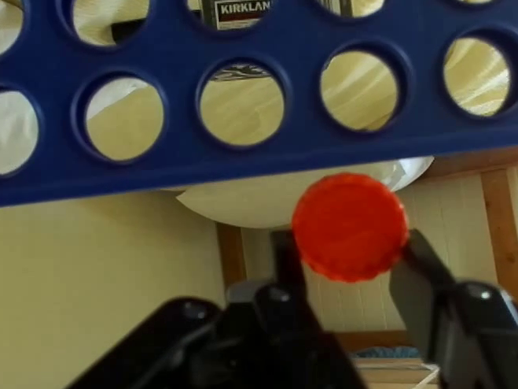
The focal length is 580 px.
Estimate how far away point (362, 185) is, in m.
0.156
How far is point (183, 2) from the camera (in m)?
0.163
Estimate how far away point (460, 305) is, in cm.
12.1
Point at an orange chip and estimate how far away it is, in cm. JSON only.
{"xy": [348, 221], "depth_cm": 15.5}
